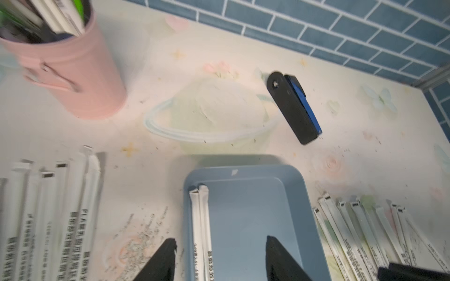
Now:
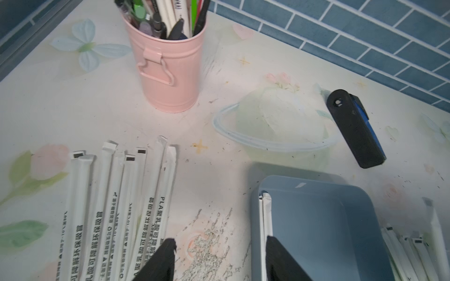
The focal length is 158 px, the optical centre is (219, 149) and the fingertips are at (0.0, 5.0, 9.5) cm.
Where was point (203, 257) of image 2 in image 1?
[136, 261]
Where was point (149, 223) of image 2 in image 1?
[72, 238]
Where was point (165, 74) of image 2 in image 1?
[60, 81]
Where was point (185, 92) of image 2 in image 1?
[100, 96]
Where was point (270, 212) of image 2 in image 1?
[207, 204]
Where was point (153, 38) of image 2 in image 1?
[21, 45]
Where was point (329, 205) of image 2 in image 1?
[266, 186]
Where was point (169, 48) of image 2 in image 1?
[48, 53]
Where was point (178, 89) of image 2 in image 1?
[88, 94]
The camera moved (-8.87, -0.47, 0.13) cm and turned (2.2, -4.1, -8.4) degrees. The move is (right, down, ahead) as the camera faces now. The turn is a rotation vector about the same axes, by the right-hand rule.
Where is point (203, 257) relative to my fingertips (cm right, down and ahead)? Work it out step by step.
In image 1: (136, 261)
Lens distortion: small
With the camera's turn undone = (136, 261) rotated by (-2.2, 4.1, 8.4) degrees = (132, 253)
Shift in x = 132 - 203 = -71 px
Pixels from centre = 132 - 219 = -87 px
Depth = (focal length × move right - pixels from centre × move ahead) / shift = (158 × (-8.87) - (-87) × 0.13) / (-71) = (-1401.46 - (-11.31)) / (-71) = -1390.15 / (-71) = 19.6 cm
Right of the camera ≈ -2.1 cm
Down from the camera ≈ 12.5 cm
Offset = (right, down, depth) - fingertips = (-2.1, 12.5, 19.6) - (0.0, 5.0, 9.5) = (-2.1, 7.5, 10.1) cm
Would the fingertips close on that exact spot? no
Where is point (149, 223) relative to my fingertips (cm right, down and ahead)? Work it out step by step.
In image 1: (72, 238)
Lens distortion: small
With the camera's turn undone = (72, 238) rotated by (-2.2, 4.1, 8.4) degrees = (78, 219)
Shift in x = 78 - 149 = -71 px
Pixels from centre = 78 - 219 = -141 px
Depth = (focal length × move right - pixels from centre × move ahead) / shift = (158 × (-8.87) - (-141) × 0.13) / (-71) = (-1401.46 - (-18.33)) / (-71) = -1383.13 / (-71) = 19.5 cm
Right of the camera ≈ -8.6 cm
Down from the camera ≈ 8.4 cm
Offset = (right, down, depth) - fingertips = (-8.6, 8.4, 19.5) - (0.0, 5.0, 9.5) = (-8.6, 3.4, 10.0) cm
Would the fingertips close on that exact spot? no
